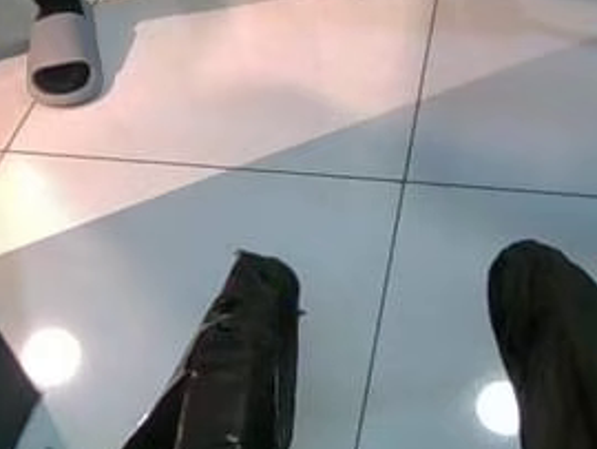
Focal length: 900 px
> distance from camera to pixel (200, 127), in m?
Its depth is about 1.200m.
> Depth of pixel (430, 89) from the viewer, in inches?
Somewhere near 47.6in.
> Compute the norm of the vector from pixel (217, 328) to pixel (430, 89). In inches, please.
Just about 45.5in.
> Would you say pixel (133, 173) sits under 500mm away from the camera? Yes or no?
No.
